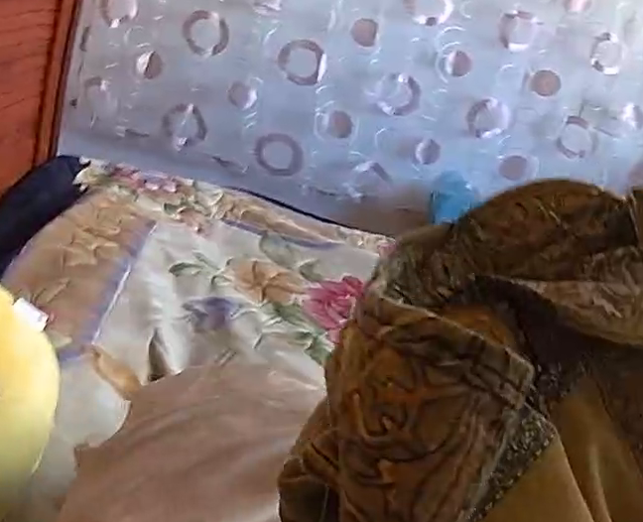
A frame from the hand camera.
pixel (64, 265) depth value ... 76.4 cm
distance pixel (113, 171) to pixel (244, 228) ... 28.6 cm
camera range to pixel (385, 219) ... 193.5 cm
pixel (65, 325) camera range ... 66.2 cm
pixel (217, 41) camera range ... 175.0 cm
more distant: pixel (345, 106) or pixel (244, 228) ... pixel (345, 106)
